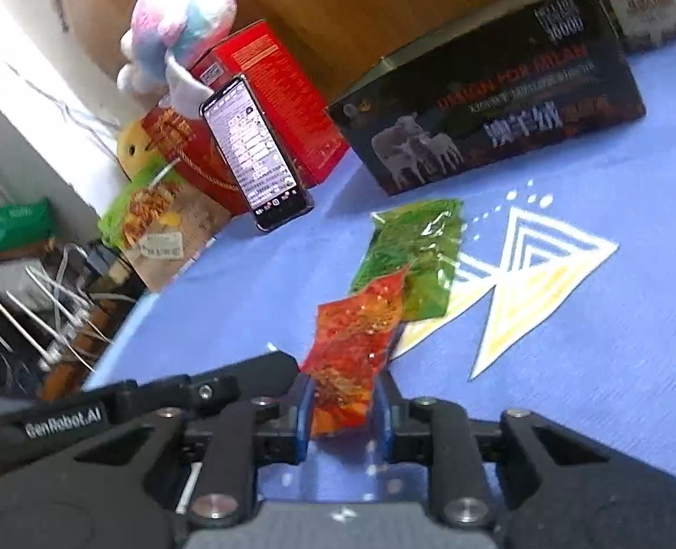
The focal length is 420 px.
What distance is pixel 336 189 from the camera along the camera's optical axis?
418 millimetres

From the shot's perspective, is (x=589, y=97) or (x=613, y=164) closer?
(x=613, y=164)

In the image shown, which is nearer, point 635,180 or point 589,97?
point 635,180

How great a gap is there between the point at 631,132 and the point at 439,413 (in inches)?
7.86

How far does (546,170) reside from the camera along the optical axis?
21.5 cm

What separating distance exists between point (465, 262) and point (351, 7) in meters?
0.379

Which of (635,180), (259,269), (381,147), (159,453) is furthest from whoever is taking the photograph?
(259,269)

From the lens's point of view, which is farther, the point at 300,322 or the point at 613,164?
the point at 300,322

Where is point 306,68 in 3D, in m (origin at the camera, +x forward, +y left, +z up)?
(0.512, 0.041, 0.271)

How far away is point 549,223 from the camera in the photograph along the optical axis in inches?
7.14

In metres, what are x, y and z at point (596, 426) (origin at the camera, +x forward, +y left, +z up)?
(0.107, -0.079, -0.046)

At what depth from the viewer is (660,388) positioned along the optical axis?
3.87 inches

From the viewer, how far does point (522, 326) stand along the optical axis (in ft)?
0.505

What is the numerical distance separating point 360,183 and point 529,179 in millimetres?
183

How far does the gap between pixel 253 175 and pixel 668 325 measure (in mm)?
404

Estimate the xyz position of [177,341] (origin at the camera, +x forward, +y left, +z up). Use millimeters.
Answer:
(393, 158, -65)

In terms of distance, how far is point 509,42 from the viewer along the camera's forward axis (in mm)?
198

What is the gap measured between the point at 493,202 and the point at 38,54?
93.1 cm

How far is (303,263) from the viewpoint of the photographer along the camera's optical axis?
1.062ft

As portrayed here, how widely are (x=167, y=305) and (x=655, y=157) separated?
0.511 meters

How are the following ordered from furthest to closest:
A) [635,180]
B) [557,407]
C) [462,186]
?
[462,186] > [635,180] > [557,407]

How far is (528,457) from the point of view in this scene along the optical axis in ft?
0.219

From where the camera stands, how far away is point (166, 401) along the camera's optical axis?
145 mm
